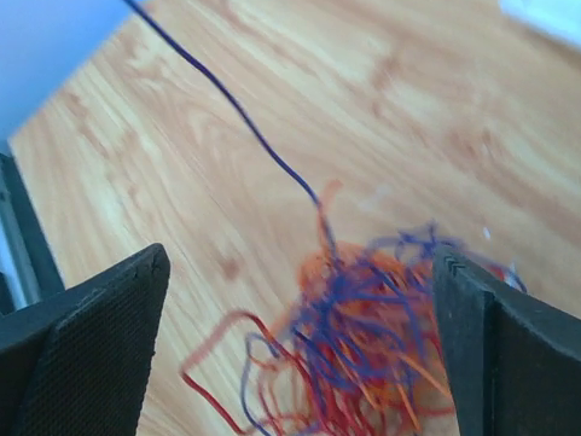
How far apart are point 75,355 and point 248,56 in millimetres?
368

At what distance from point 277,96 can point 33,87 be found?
0.351m

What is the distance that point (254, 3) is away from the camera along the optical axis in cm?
45.5

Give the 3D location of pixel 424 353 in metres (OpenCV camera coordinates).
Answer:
(0.067, 0.067, 0.257)

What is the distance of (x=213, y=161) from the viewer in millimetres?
396

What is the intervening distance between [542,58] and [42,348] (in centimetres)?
30.2

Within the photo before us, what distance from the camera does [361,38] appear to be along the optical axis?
1.219 feet

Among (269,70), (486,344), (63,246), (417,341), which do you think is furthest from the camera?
(63,246)

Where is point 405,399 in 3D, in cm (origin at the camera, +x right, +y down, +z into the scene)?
(5.6, 8.7, 25.2)

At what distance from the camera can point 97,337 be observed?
10.4 centimetres

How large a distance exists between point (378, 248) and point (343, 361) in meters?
0.066

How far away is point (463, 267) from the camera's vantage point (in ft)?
0.397

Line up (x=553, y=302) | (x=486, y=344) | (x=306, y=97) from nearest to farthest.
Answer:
(x=486, y=344) → (x=553, y=302) → (x=306, y=97)

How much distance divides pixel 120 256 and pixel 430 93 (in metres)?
0.255

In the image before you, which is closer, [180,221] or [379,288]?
[379,288]

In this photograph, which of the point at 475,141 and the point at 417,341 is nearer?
the point at 417,341

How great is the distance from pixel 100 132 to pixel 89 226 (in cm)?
10.0

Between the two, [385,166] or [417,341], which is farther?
[385,166]

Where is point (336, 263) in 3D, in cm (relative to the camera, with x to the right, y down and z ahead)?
(2.7, 2.6, 30.4)

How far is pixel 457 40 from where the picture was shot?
328mm

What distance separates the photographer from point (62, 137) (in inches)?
20.29

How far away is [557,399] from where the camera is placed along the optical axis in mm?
70

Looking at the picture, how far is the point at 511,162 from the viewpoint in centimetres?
27.6
